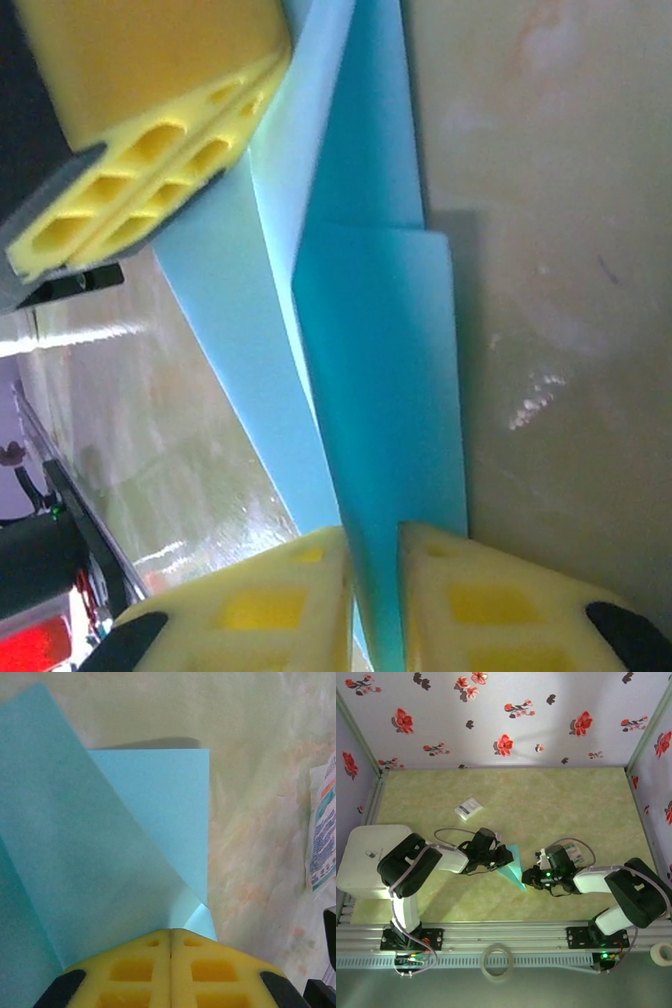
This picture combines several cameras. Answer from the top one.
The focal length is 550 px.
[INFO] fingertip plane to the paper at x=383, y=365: 1.0 cm
